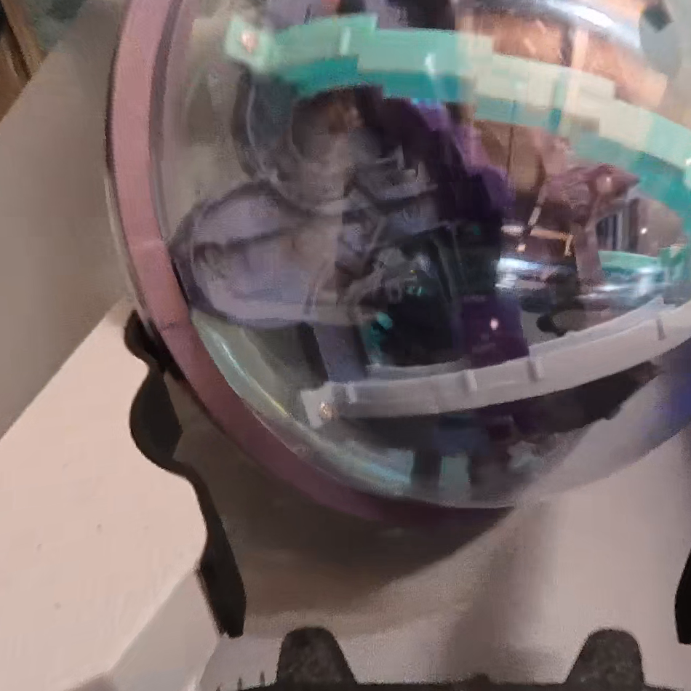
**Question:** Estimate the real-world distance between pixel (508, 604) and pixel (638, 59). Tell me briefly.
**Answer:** Approximately 152 millimetres.

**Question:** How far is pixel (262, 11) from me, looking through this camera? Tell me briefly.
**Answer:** The depth is 103 millimetres.

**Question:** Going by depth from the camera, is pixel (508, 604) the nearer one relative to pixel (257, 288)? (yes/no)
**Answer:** no

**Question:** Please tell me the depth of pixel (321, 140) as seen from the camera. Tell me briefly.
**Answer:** 100 millimetres or so.

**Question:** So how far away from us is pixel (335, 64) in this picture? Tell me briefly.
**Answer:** About 98 millimetres.

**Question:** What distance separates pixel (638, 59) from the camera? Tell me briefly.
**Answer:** About 90 millimetres.

